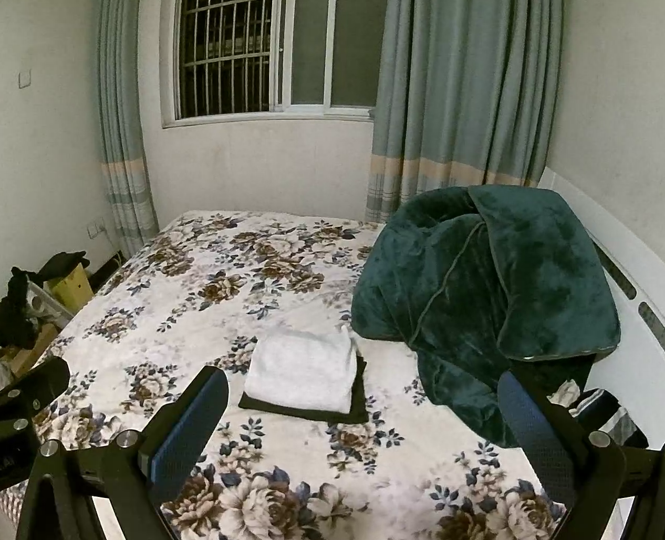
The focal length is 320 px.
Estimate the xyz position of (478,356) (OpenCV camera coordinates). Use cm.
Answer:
(36.4, 21.9, 73.6)

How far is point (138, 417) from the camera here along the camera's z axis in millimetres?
640

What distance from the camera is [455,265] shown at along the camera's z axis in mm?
855

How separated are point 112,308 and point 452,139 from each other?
159.1cm

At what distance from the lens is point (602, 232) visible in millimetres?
779

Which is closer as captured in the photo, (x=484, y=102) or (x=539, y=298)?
(x=539, y=298)

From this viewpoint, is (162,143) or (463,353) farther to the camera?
(162,143)

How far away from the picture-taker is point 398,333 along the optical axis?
86.4 cm

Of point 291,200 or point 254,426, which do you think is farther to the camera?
point 291,200

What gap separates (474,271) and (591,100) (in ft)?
2.912

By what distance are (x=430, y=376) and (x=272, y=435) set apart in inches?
16.08

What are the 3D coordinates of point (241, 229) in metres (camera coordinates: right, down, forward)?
(-0.411, -0.183, 1.418)

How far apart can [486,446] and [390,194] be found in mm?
1217

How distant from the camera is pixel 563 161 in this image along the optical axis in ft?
3.543

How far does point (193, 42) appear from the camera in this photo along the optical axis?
1480 millimetres

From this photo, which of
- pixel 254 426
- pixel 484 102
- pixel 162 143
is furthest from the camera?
pixel 162 143

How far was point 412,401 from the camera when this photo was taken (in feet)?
2.387

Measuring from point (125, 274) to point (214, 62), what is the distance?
4.277 ft

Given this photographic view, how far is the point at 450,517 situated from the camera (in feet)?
1.544

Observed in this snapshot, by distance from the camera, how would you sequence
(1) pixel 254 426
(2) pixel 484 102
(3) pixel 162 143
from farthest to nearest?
(3) pixel 162 143
(2) pixel 484 102
(1) pixel 254 426

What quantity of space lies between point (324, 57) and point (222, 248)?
1072mm

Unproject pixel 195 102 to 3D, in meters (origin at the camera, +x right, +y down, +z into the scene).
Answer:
(-0.870, -1.034, 1.690)

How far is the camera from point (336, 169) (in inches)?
63.16
